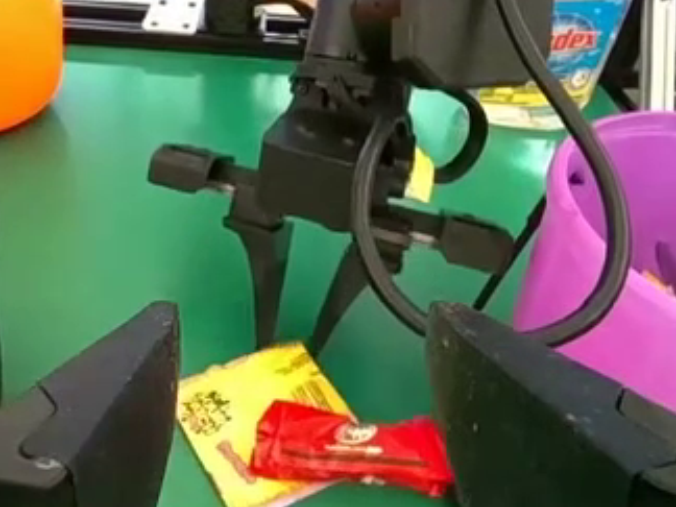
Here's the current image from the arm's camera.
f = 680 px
- Looking at this photo, would you say the spot at (32, 132) is nearer to the camera than the spot at (268, 332)? True or false?
= false
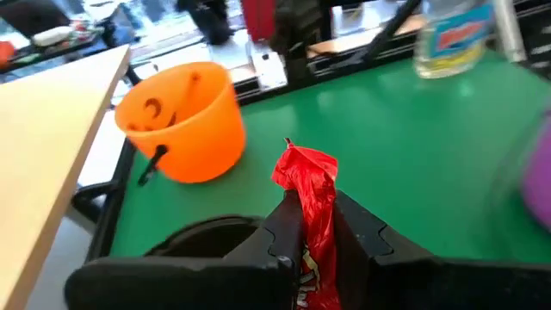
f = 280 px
- Looking at this photo, would you say the spot at (522, 207) is nearer to the camera than the spot at (59, 189)? True or false?
= true
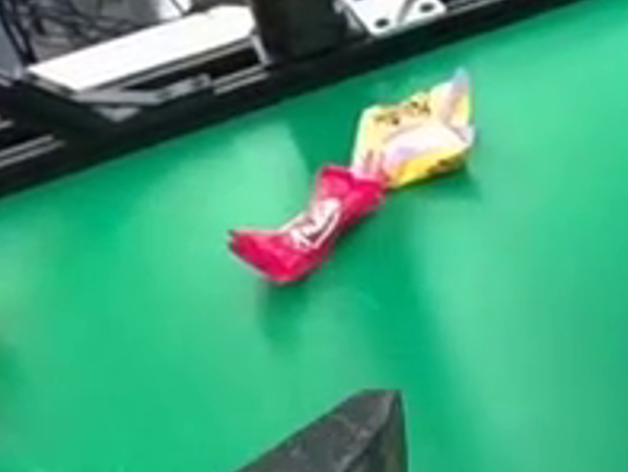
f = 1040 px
- Looking at this photo, would you say the spot at (358, 365) is nearer to the camera than the spot at (78, 196)? True or false?
= true
